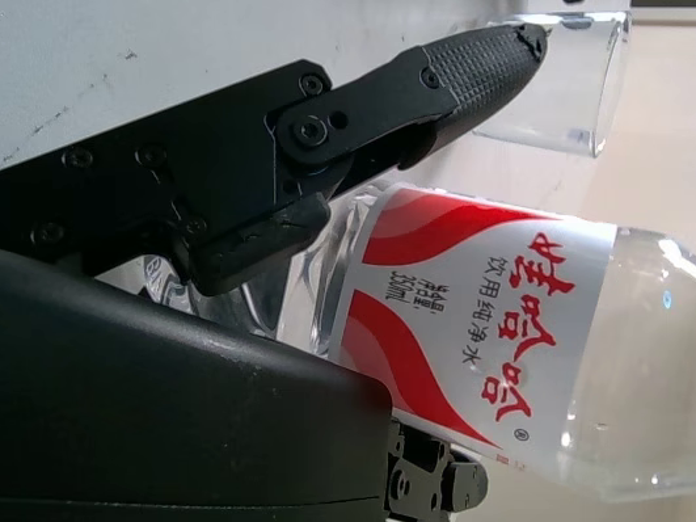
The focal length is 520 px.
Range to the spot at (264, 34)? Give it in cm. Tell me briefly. From the lens, the spot at (264, 34) is about 16 cm away.
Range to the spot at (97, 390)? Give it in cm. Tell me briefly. From the lens, the spot at (97, 390) is about 5 cm away.
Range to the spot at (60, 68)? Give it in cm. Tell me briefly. From the lens, the spot at (60, 68) is about 11 cm away.
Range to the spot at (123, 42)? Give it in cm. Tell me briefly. From the lens, the spot at (123, 42) is about 12 cm away.
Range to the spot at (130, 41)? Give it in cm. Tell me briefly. From the lens, the spot at (130, 41) is about 12 cm away.
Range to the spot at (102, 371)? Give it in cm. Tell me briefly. From the lens, the spot at (102, 371) is about 5 cm away.
